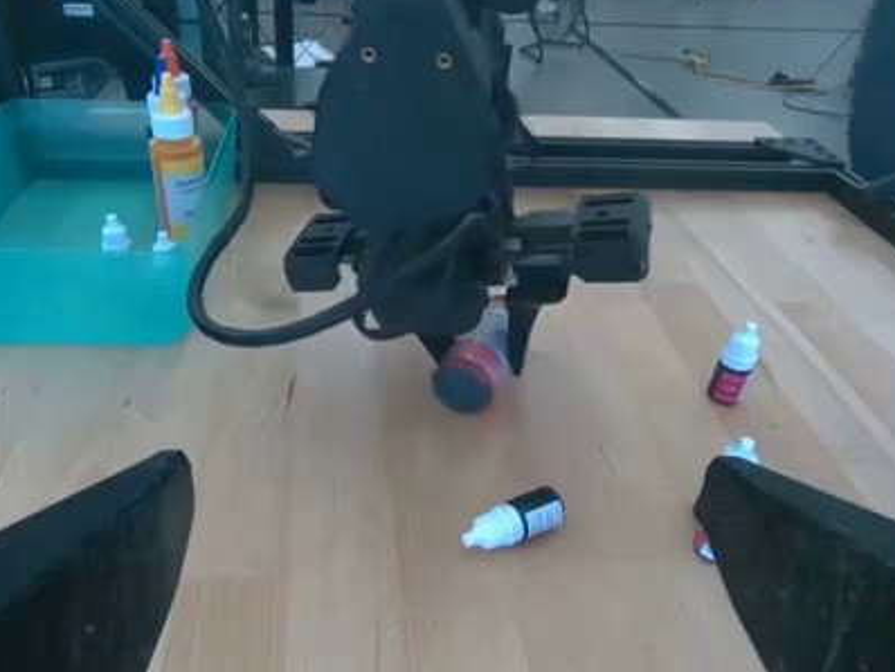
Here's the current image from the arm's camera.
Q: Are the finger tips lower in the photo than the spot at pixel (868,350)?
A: Yes.
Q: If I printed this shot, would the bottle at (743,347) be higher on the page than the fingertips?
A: Yes.
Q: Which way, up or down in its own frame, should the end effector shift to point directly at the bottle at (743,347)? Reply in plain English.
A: In the gripper's frame, the vertical direction toward the bottle at (743,347) is down.
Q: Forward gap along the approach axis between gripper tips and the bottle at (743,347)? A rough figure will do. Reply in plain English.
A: Along the tool axis, the bottle at (743,347) sits beyond the tool tip by 0.28 m.
